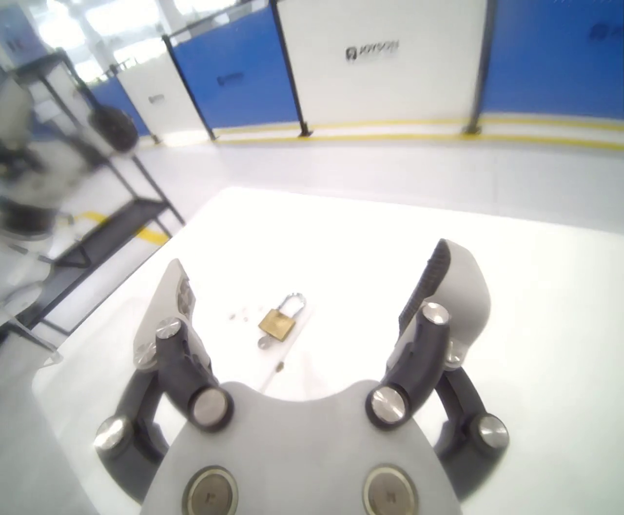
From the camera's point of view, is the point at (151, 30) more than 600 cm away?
No.

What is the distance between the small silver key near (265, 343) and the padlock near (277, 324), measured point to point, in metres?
~0.030 m

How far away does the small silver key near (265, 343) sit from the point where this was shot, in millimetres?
Around 326 mm.

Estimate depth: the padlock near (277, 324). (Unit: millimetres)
334 mm from the camera.

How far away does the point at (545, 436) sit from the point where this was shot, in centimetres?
That's 18.7 cm.

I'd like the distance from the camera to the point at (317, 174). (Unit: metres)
Roughly 1.844 m from the viewpoint.

